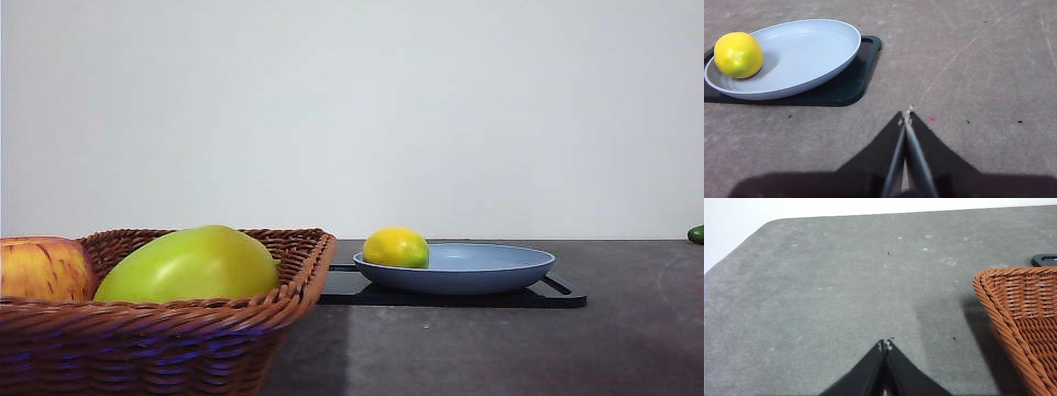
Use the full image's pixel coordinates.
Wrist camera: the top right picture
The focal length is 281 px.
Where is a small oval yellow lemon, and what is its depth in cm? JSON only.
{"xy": [738, 53], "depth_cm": 34.5}
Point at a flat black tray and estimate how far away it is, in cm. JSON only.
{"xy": [848, 87], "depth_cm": 35.2}
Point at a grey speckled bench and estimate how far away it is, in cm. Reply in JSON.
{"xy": [982, 72], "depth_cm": 36.9}
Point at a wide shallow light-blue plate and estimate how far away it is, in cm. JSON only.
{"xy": [807, 50], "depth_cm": 42.3}
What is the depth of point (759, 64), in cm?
37.0
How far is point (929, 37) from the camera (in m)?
0.459
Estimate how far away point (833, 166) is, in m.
0.260
